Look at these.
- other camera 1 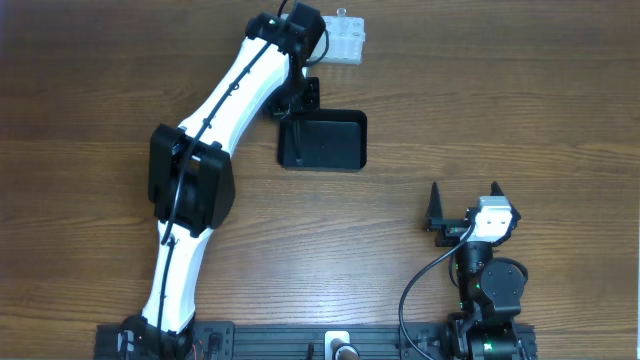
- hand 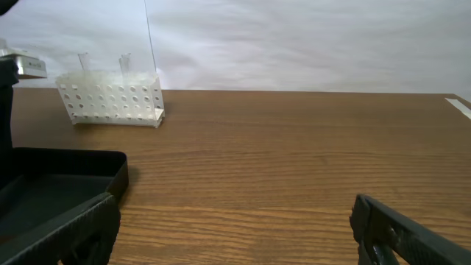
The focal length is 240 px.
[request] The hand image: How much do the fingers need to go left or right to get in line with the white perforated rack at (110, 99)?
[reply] left 253 mm
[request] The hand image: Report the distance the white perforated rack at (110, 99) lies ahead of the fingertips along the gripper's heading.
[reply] approximately 323 mm
